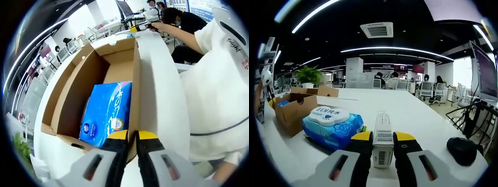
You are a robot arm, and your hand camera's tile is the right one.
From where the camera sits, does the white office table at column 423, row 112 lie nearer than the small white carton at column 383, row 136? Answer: no
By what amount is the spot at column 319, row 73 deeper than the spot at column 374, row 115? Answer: 41cm
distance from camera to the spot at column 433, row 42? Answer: 240cm
